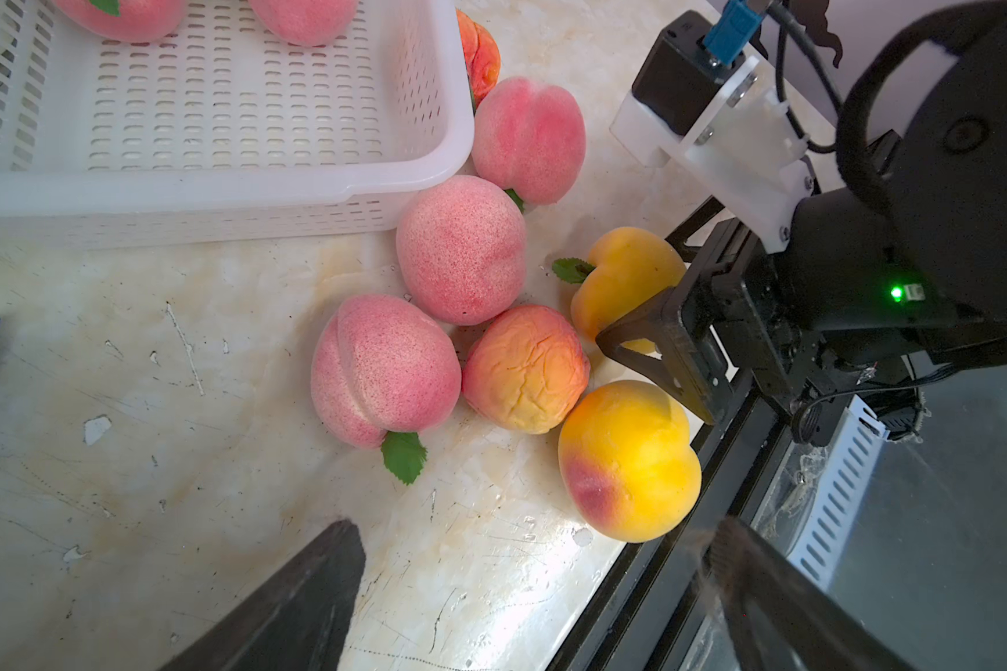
Please work out how wide the wrinkled orange peach at pixel [525, 368] is. In metres, please.
Answer:
0.063 m
I'm trying to figure out if the orange-red peach at pixel [481, 55] or the wrinkled orange peach at pixel [525, 368] is closer to the camera. Which?
Answer:
The wrinkled orange peach
The red blush and the white basket: which is further from the camera?
Answer:
The red blush
